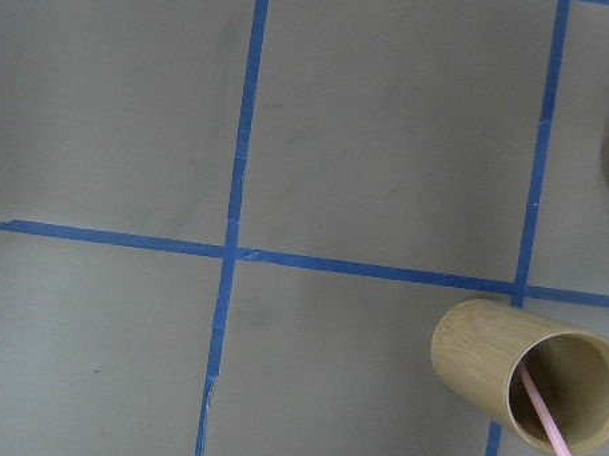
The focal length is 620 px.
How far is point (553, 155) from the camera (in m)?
0.495
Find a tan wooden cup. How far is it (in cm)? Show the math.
Location: (484, 336)
Edge pixels: (504, 426), (556, 322)
Apparent size = √((556 − 504)² + (426 − 322)²) = 116 px
Physical size ≈ 7.3 cm
Distance from the camera = focal length × physical size ÷ apparent size = 620 × 7.3 ÷ 116 = 39.0 cm
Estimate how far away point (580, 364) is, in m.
0.423
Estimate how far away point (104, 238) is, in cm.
49.5
